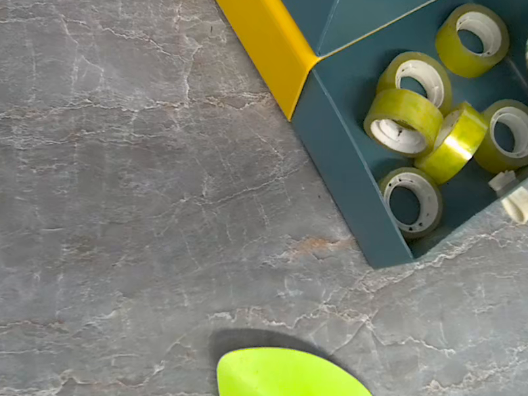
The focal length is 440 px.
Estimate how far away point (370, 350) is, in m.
0.266
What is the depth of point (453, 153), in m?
0.264
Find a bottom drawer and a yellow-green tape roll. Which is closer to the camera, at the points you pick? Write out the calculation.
Bottom drawer: at (351, 161), depth: about 23.9 cm
Yellow-green tape roll: at (473, 18), depth: about 32.7 cm
Depths: 23.9 < 32.7
Answer: bottom drawer
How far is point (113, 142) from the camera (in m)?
0.274
